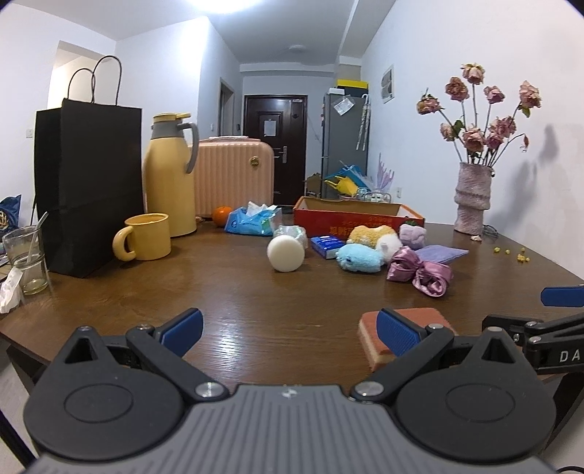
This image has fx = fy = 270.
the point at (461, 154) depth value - 1.14 m
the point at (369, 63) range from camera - 2.82 m
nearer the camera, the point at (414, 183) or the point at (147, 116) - the point at (414, 183)
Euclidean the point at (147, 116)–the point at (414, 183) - 2.93 m
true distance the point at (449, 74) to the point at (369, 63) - 2.17 m
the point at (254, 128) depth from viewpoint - 4.76 m
